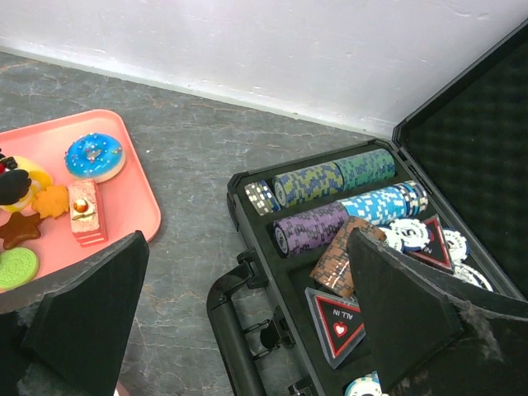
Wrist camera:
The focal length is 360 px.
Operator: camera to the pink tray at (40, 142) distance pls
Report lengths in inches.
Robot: Estimated at 17.8 inches.
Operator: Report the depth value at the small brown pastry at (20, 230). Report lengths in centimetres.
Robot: Close to 37.1 centimetres.
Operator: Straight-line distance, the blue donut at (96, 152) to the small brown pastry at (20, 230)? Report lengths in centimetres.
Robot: That's roughly 11.6 centimetres.
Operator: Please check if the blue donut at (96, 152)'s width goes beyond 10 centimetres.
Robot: No.
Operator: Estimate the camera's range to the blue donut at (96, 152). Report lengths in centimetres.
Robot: Looks like 41.6 centimetres.
